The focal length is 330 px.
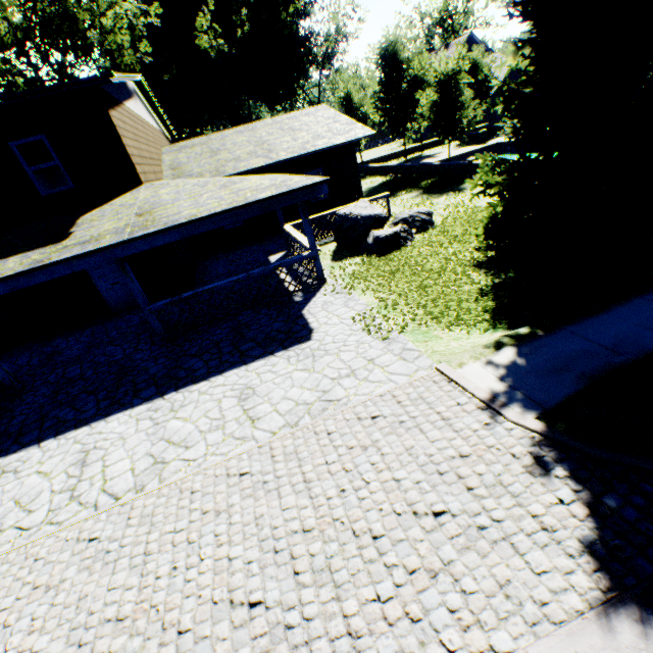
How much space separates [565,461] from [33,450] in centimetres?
908

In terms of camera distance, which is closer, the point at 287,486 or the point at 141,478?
the point at 287,486

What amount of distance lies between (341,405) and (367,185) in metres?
23.7

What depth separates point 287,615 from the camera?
10.3 ft

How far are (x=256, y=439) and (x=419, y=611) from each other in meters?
3.16

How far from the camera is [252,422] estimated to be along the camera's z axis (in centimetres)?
566

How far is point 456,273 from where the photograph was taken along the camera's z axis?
848cm

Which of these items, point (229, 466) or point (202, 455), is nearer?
point (229, 466)

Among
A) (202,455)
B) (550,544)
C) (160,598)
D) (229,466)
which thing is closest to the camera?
(550,544)

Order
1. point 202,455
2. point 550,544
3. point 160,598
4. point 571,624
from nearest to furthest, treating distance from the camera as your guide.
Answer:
point 571,624, point 550,544, point 160,598, point 202,455

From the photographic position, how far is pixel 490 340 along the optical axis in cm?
595

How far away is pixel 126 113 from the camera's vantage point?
13008 mm

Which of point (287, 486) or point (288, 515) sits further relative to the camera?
point (287, 486)

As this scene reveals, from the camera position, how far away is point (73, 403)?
7.70m

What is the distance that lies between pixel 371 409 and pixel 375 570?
226 centimetres

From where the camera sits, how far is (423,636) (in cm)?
281

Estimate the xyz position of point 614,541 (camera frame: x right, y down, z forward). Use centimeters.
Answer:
(269, 200, 304)

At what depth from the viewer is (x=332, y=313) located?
332 inches

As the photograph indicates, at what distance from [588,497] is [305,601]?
10.1ft

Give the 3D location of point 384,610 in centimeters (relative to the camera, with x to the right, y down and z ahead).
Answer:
(53, 263, 302)

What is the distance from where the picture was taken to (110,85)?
40.0ft

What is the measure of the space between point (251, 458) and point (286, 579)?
1835 mm

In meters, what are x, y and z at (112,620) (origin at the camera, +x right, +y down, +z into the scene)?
(-2.27, 3.13, 3.47)
